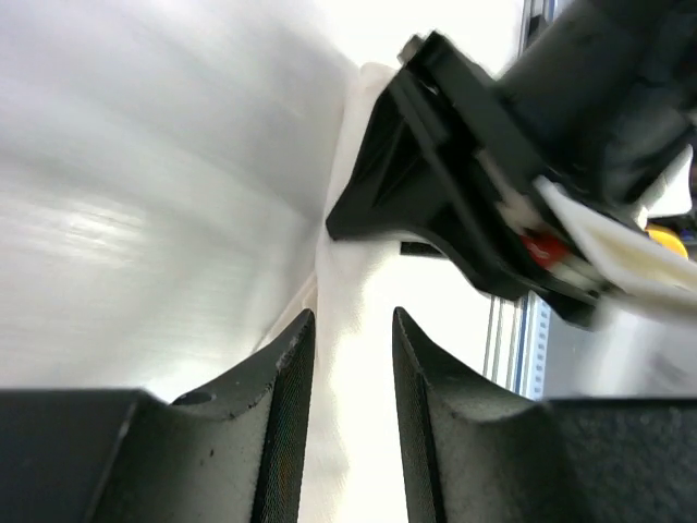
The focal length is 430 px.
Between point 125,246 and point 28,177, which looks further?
point 125,246

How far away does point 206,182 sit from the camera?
0.17m

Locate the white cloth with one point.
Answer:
(349, 382)

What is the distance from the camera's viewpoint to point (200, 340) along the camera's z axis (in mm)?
169

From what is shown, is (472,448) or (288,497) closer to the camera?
(472,448)

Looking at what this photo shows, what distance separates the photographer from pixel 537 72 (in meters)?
0.12

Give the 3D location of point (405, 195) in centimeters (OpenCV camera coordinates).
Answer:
(2.0, -2.6, 16.7)

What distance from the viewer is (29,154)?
12.8cm

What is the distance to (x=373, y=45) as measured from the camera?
248 millimetres

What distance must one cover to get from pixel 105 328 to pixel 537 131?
0.15 metres

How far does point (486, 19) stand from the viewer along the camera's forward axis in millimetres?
358

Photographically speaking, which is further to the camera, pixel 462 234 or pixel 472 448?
pixel 462 234

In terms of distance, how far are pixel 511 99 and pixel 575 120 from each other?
2.0 centimetres

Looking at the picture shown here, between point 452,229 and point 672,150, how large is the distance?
0.217 feet

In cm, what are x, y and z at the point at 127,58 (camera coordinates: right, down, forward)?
(-8.0, -7.2, 14.9)

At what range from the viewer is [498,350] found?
368 mm

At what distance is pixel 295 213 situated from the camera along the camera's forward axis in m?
0.20
